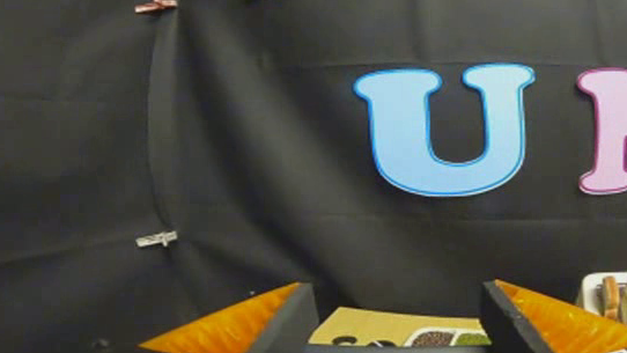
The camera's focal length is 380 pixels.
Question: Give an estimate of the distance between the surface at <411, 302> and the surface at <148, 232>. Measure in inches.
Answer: 26.6

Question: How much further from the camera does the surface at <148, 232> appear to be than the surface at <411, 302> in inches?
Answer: 5.6

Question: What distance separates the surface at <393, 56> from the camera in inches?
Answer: 26.9

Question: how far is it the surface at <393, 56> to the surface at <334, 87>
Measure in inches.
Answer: 5.6

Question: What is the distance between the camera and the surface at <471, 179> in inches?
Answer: 25.8

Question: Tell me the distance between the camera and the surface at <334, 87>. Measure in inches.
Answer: 29.1

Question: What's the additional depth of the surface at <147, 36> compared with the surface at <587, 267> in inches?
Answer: 11.3

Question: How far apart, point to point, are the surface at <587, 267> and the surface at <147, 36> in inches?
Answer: 48.0

